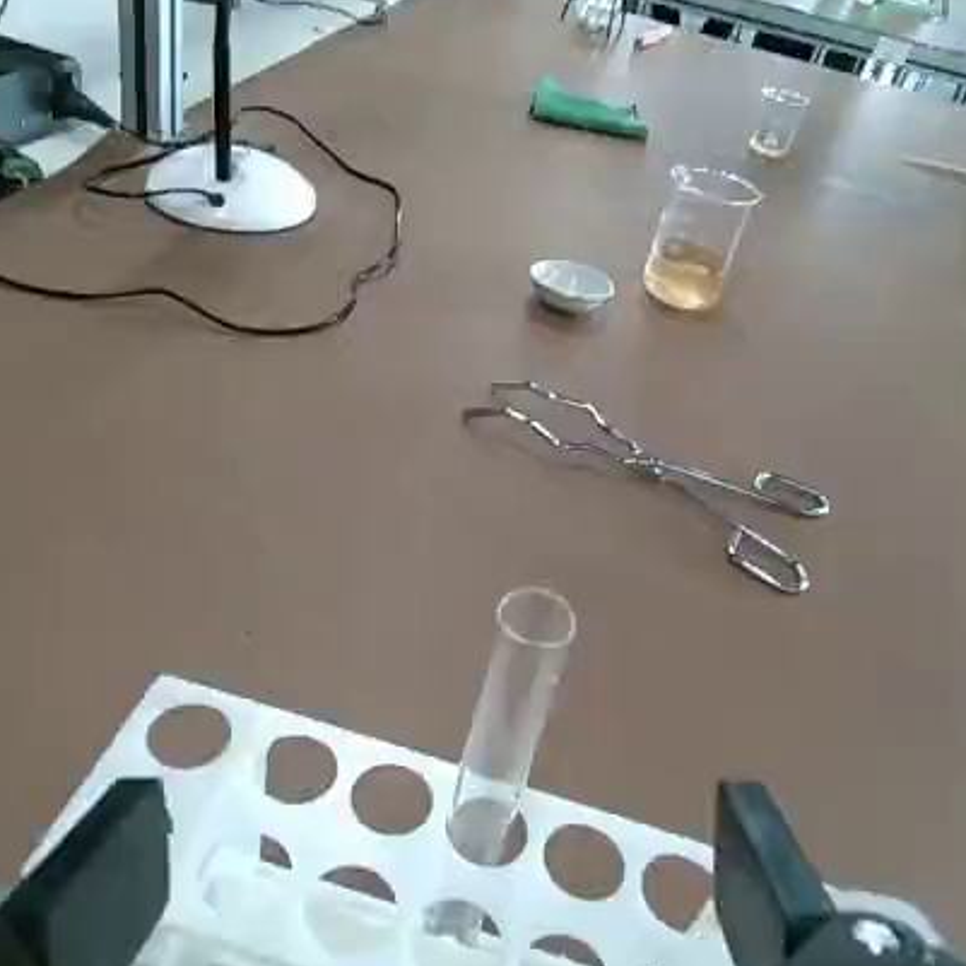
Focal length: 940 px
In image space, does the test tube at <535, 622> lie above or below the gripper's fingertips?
above
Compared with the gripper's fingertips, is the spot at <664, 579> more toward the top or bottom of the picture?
top
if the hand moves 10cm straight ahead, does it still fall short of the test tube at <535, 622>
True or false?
false
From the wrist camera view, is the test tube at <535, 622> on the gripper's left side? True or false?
false
